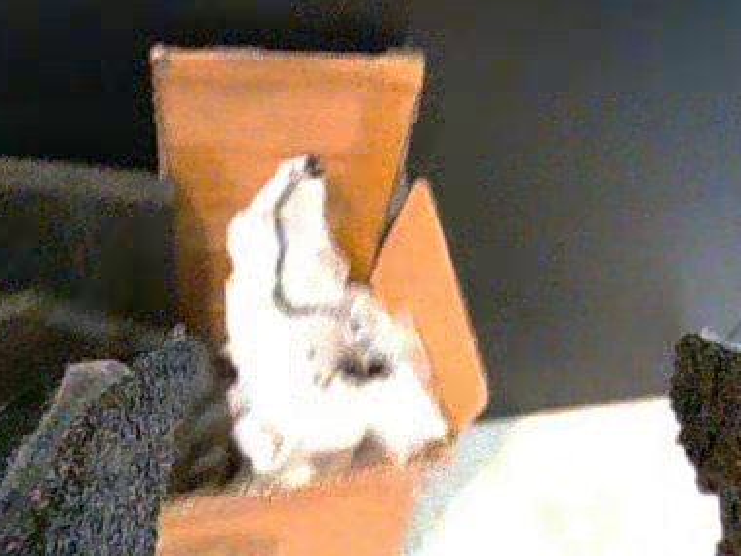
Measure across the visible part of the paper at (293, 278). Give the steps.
Physical size: about 16.4 cm
Edge pixels: (265, 182), (347, 455)
Size in the image = sqrt((347 - 265)^2 + (455 - 182)^2) = 285 px
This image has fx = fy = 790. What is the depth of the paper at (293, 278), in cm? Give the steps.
Depth = focal length * physical size / size in the image = 790 * 16.4 / 285 = 45.5 cm
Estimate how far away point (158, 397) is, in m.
0.099
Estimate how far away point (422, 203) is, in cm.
49.8
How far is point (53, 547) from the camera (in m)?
0.070
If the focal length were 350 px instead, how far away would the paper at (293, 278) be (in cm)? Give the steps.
Depth = focal length * physical size / size in the image = 350 * 16.4 / 285 = 20.1 cm
